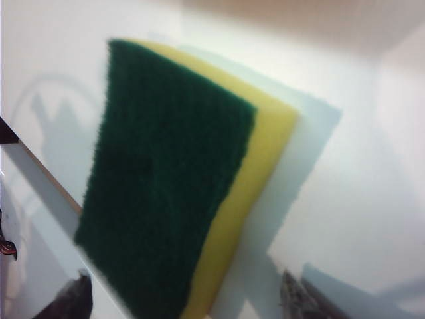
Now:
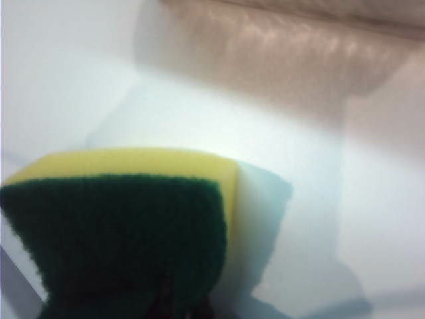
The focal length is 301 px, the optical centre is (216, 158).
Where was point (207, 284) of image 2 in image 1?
moved
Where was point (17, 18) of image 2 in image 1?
out of view
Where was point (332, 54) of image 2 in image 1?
out of view
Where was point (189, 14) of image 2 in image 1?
out of view
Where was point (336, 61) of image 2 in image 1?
out of view
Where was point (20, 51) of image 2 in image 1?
out of view
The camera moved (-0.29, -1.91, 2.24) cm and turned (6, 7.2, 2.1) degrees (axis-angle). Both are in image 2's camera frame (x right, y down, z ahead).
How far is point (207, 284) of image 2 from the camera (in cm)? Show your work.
Same point in image 1: it moved, so can't triangulate
Depth by eye ≈ 8.9 cm
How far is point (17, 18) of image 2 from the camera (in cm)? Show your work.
Same point in image 1: out of view, so can't triangulate
Depth by eye ≈ 14.6 cm
